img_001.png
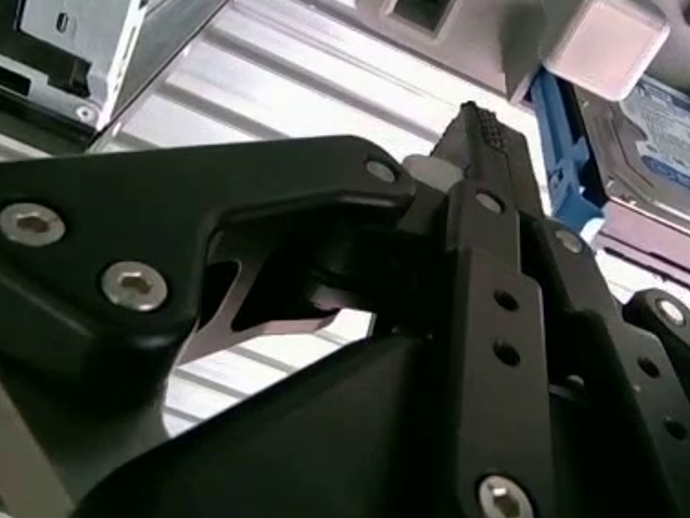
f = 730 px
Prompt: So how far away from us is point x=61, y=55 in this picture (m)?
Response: 0.197 m

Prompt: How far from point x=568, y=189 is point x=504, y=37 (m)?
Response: 0.142 m

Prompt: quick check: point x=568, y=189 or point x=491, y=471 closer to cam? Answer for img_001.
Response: point x=491, y=471

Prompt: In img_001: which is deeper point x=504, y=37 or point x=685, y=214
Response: point x=504, y=37

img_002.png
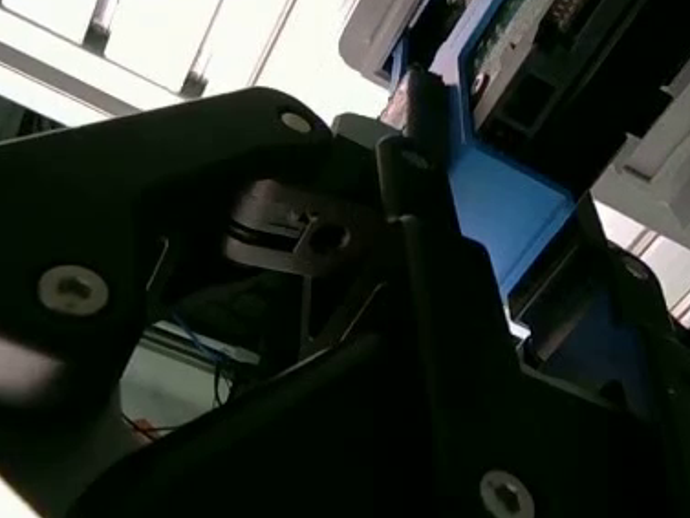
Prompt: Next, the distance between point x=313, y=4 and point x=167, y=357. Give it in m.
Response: 1.130 m

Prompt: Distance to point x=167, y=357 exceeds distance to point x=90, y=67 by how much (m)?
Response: 1.034 m

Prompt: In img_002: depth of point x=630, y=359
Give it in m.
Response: 0.095 m

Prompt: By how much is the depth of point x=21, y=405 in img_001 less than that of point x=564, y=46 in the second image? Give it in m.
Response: 0.038 m

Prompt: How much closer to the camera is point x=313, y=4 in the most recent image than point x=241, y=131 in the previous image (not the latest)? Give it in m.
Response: 0.132 m

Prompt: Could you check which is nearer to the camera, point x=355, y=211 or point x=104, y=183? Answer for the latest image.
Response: point x=104, y=183

